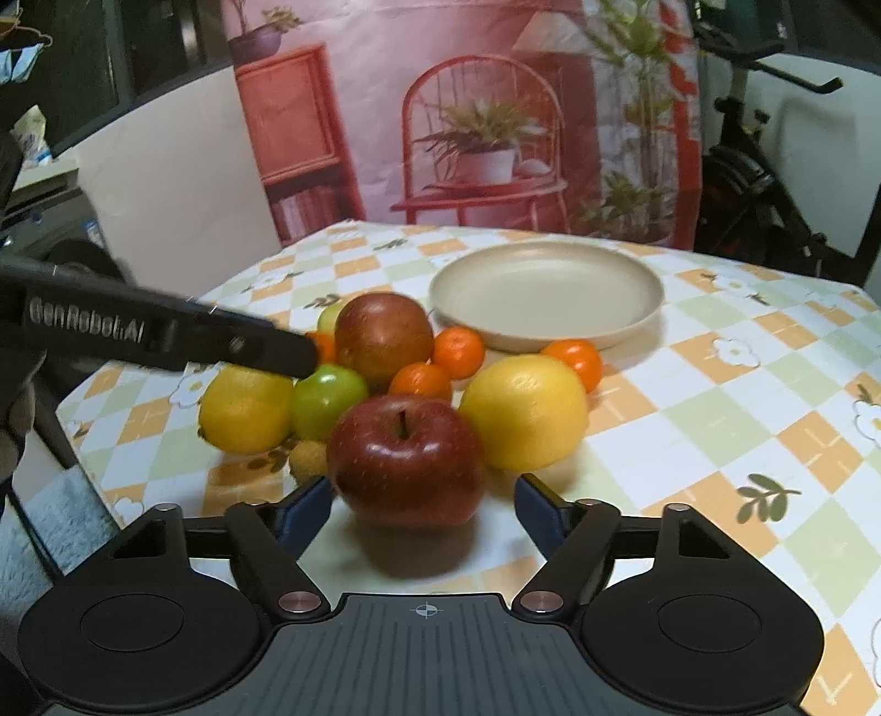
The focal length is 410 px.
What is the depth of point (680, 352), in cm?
25.9
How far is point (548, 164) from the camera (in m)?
0.911
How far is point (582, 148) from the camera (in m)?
0.894
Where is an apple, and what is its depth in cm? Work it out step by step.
Location: (405, 461)
Edges: (327, 462), (483, 462)
Size in the image = 483 - 327 = 156 px
True size ≈ 6.4 cm
Distance = focal length * true size / size in the image = 410 * 6.4 / 156 = 16.8 cm
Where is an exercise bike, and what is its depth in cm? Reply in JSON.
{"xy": [750, 220], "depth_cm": 87.7}
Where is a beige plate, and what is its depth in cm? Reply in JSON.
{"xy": [530, 294], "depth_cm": 35.3}
